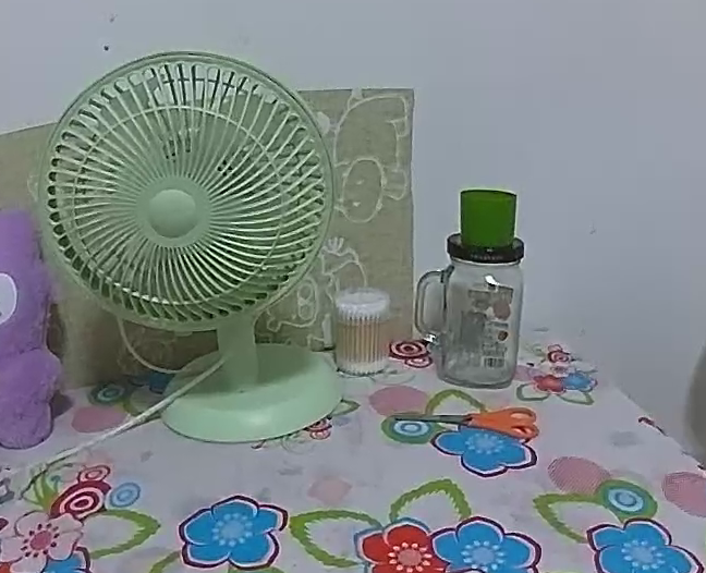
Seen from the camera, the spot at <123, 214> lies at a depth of 45 centimeters.
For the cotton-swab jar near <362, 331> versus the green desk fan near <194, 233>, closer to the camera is the green desk fan.
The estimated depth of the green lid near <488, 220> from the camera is 60 centimeters.
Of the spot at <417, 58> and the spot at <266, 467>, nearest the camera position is the spot at <266, 467>.
